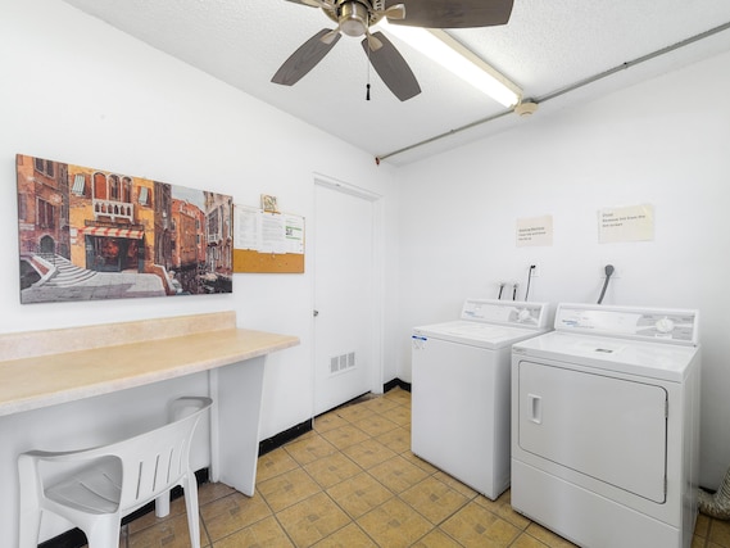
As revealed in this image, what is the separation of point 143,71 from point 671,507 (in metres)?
3.34

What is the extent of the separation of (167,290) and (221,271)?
1.09ft

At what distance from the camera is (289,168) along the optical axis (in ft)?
8.41

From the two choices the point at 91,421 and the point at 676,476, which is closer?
the point at 676,476

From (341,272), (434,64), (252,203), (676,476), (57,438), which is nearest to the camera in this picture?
(676,476)

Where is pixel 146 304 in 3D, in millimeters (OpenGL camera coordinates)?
(-1214, -172, -1820)

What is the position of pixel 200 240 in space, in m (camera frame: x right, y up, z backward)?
(-1.02, 0.21, -2.02)

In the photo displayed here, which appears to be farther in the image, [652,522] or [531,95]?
[531,95]

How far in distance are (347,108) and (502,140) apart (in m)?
1.39

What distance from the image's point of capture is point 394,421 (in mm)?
2834

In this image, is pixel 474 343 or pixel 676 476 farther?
pixel 474 343

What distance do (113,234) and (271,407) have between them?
61.3 inches

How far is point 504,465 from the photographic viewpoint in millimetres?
1909

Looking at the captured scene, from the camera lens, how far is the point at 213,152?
2119mm

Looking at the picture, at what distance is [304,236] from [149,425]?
1.61 metres

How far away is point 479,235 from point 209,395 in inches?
98.9

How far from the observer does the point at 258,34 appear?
1716 mm

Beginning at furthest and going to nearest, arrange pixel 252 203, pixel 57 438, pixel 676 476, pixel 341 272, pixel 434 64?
1. pixel 341 272
2. pixel 252 203
3. pixel 434 64
4. pixel 57 438
5. pixel 676 476

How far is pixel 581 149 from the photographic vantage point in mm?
2270

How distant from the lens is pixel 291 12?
1557 millimetres

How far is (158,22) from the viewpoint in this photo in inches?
66.1

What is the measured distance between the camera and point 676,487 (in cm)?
123

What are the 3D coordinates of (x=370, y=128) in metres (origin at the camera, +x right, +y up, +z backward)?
(0.06, 1.28, -2.77)
